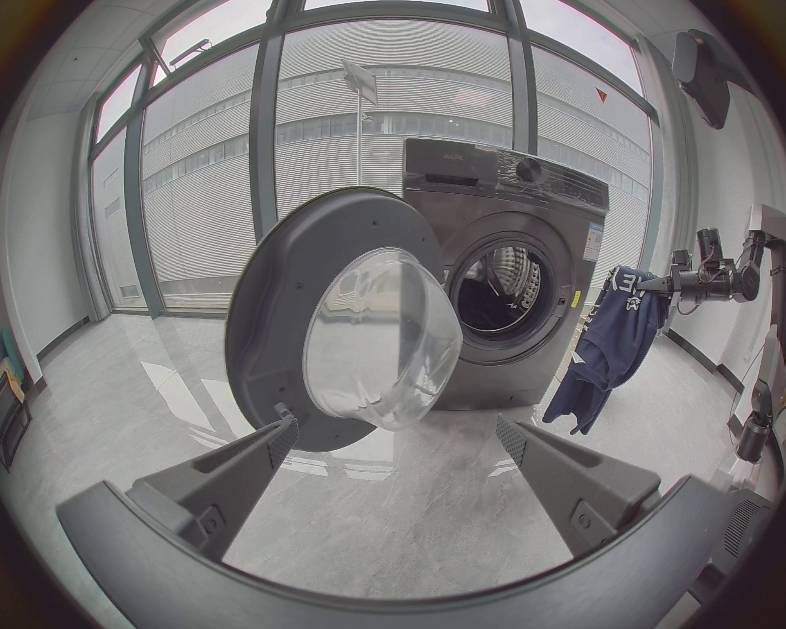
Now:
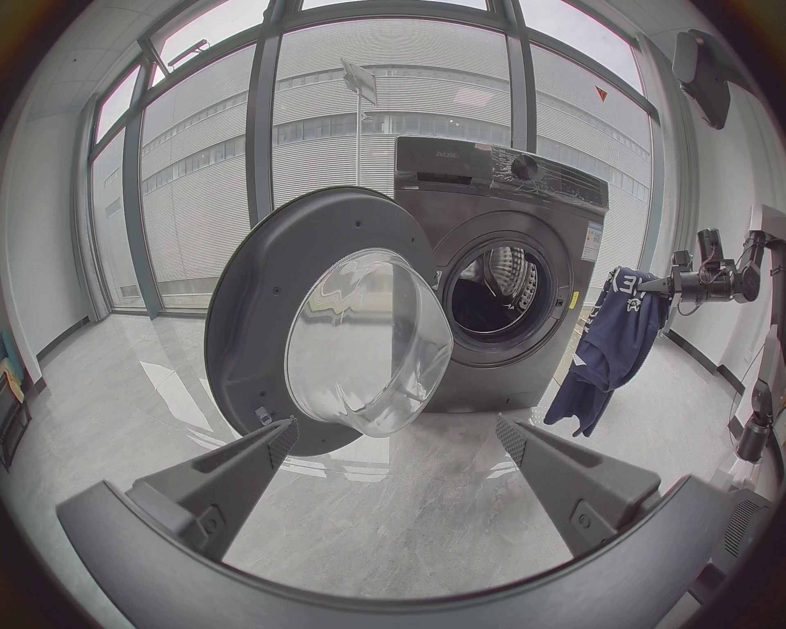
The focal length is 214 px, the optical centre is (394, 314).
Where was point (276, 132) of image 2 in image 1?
[277, 132]
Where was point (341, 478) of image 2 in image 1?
[345, 477]
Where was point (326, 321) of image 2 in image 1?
[344, 321]
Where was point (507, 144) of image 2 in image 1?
[507, 145]
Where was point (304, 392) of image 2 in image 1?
[320, 388]
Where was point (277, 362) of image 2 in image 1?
[296, 358]
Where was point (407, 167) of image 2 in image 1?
[415, 168]
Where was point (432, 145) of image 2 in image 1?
[439, 148]
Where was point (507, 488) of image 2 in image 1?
[512, 483]
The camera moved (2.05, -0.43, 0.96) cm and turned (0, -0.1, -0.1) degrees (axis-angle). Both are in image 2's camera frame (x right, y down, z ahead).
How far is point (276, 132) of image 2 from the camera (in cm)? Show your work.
Match in image 1: (277, 132)
Lens distortion: too large to triangulate
Depth by eye ≈ 93.6 cm
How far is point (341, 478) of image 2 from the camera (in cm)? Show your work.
Match in image 1: (345, 477)
Lens distortion: too large to triangulate
Depth by eye ≈ 51.2 cm
